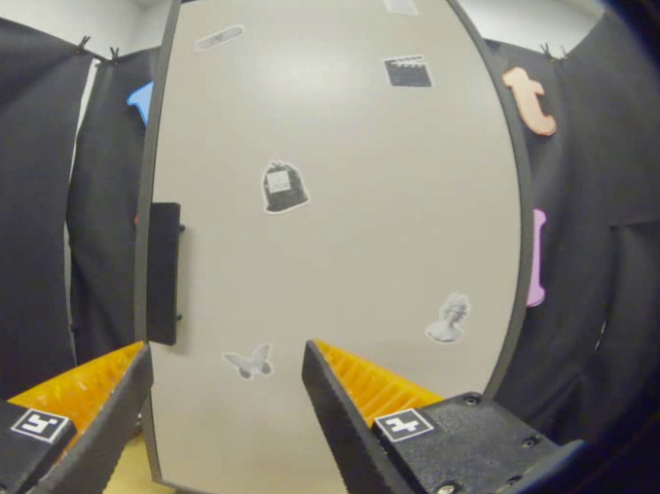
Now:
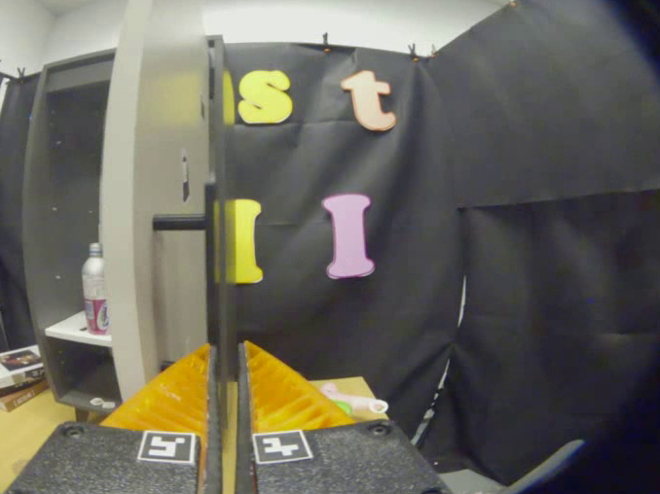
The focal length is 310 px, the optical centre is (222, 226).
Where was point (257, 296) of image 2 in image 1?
hidden
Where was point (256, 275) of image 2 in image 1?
hidden
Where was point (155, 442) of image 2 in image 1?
on the gripper
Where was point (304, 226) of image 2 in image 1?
hidden
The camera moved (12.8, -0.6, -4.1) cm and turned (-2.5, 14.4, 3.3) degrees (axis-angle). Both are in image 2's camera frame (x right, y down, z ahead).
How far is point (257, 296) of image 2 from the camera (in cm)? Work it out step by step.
Same point in image 1: hidden, so can't triangulate
Depth ≈ 98.2 cm
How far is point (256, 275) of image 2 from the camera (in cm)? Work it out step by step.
Same point in image 1: hidden, so can't triangulate
Depth ≈ 98.2 cm
